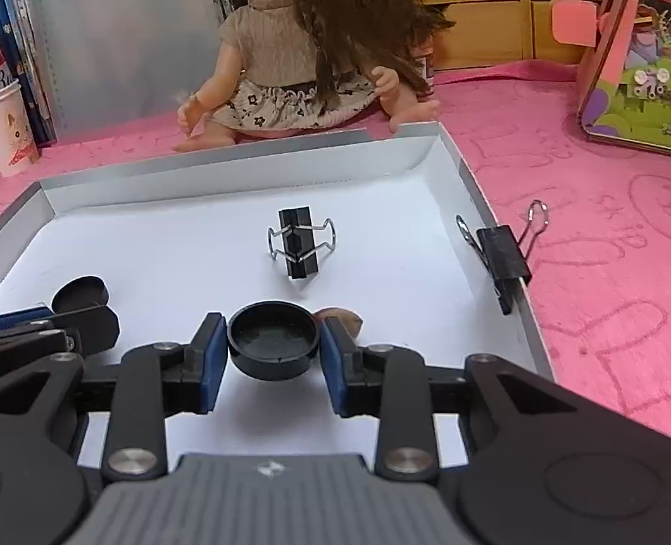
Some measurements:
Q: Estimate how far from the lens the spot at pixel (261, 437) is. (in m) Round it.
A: 0.17 m
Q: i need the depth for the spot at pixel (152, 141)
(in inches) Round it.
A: 17 in
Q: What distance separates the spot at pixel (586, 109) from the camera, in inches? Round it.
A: 12 in
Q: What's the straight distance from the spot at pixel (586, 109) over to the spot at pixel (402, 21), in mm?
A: 157 mm
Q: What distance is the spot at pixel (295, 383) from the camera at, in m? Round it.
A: 0.19 m
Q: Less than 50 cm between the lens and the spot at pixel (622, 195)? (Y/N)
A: Y
